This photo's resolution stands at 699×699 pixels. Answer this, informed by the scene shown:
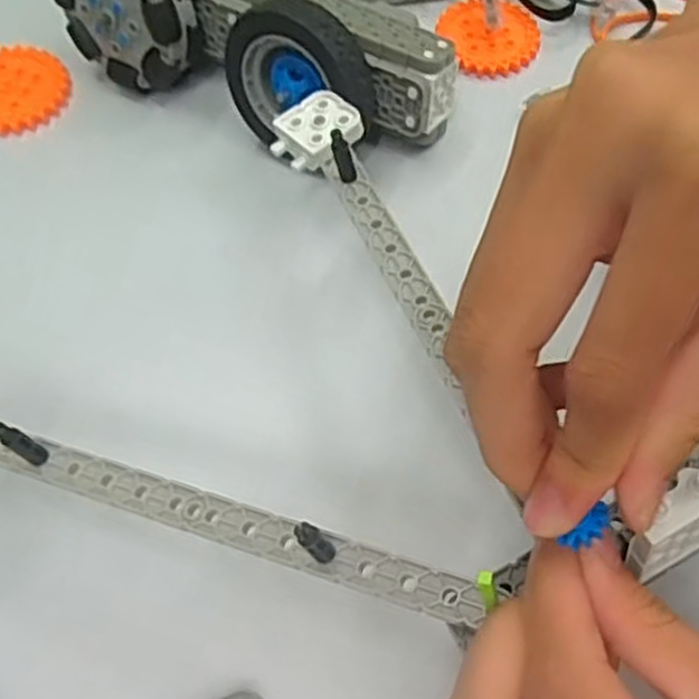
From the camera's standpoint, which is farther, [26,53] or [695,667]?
[26,53]

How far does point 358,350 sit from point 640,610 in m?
0.17

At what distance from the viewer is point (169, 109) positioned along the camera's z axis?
15.89 inches

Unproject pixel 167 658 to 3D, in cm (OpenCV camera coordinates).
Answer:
(-5.9, 10.6, 27.0)

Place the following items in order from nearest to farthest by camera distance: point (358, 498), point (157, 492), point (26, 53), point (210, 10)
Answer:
1. point (157, 492)
2. point (358, 498)
3. point (210, 10)
4. point (26, 53)

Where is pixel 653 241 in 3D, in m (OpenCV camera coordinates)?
(0.056, -0.019, 0.138)

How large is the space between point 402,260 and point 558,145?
0.412ft

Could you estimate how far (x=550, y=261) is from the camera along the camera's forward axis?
0.496 ft

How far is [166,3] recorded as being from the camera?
1.219 feet

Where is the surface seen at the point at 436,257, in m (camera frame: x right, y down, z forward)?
(0.040, -0.037, 0.342)

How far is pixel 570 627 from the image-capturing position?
0.16 m

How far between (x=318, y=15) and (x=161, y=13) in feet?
0.25

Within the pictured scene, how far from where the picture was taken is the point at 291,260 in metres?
0.35

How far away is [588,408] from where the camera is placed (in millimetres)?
149

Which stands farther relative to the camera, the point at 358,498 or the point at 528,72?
the point at 528,72

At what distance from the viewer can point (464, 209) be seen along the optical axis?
35.6cm

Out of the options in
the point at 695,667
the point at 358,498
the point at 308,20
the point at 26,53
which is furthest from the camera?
the point at 26,53

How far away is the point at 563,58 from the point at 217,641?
0.32 m

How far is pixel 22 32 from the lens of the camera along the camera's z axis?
0.44m

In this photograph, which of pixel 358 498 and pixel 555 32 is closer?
pixel 358 498

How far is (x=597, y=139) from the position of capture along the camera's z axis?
14.4 cm

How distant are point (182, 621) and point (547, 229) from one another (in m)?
0.20

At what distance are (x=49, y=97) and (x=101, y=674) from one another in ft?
0.87
